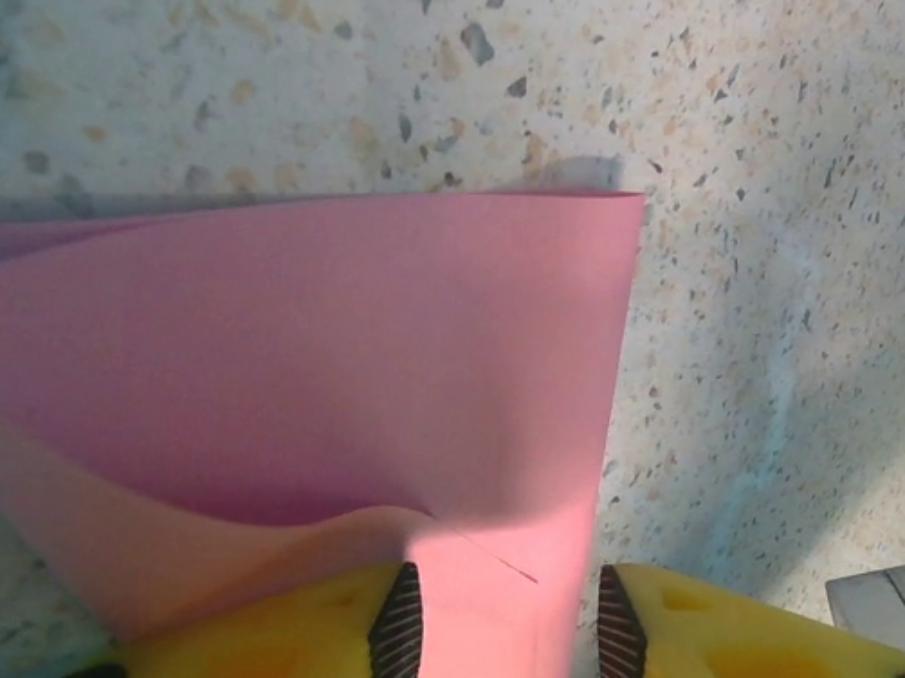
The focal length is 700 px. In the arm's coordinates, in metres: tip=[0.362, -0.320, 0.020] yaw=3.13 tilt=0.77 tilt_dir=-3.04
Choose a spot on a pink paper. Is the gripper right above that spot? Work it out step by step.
Pink paper: at (338, 357)
Where the gripper would land: (466, 563)
Offset right in the image ≈ -0.017 m
Offset up in the image ≈ 0.038 m
Image right, in the arm's axes = (cos(yaw), sin(yaw)) = (cos(3.13), sin(3.13)) = (-1.000, 0.012)
Image up, in the arm's axes = (-sin(yaw), cos(yaw)) = (-0.012, -1.000)
Move = offset right × image right + offset up × image up = -0.017 × (-1.000, 0.012) + 0.038 × (-0.012, -1.000) = (0.017, -0.038) m
Goal = tip + move = (0.362, -0.320) + (0.017, -0.038) = (0.379, -0.358) m
Length of the move = √(0.017² + (-0.038)²) = 0.042 m
Lined up (within 0.02 m)? 0.042 ≥ 0.02, so no
